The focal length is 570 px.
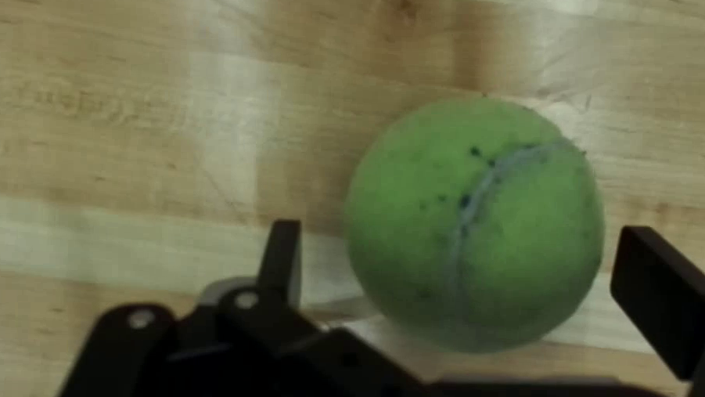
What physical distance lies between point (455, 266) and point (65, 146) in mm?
129

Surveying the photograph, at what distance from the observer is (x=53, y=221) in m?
0.189

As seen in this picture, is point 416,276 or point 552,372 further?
point 552,372

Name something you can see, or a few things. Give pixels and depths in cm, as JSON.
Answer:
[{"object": "wooden table", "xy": [90, 136], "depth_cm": 18.1}, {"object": "green tennis ball", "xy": [473, 214], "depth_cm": 13.0}]

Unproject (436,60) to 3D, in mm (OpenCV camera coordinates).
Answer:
(26, -42, 174)

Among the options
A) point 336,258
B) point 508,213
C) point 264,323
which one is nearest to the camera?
point 264,323

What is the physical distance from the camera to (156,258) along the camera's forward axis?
19.2cm

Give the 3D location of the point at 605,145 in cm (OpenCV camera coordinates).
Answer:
(8.0, -1.7, 18.1)

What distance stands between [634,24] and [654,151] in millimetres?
40

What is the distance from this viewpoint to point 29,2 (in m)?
0.170

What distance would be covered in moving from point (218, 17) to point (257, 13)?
0.038ft

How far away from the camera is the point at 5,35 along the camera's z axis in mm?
173

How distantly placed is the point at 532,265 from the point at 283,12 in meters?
0.102

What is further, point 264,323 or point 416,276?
point 416,276

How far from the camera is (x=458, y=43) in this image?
0.173 m

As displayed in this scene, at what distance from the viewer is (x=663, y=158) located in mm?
182

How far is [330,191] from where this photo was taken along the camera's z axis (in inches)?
7.30

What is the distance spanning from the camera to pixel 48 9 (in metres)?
0.171
